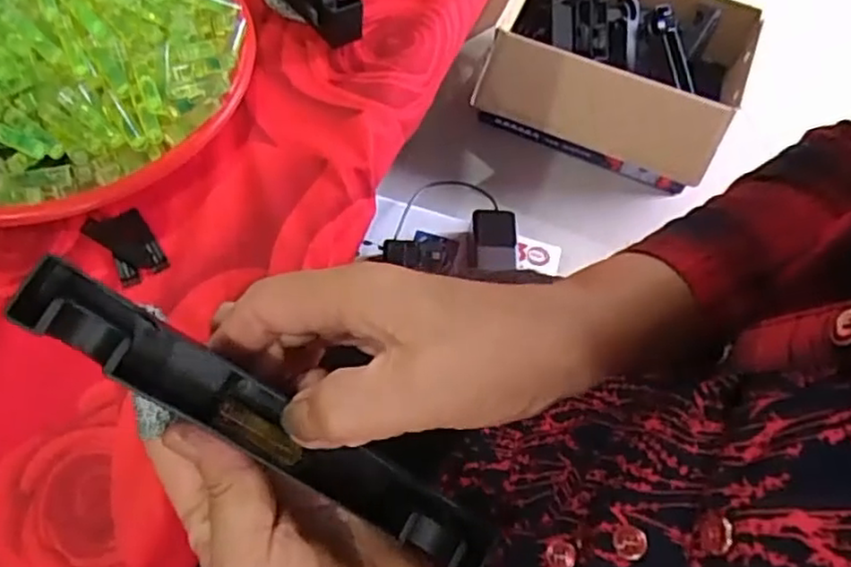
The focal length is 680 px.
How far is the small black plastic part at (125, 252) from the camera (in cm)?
38.2
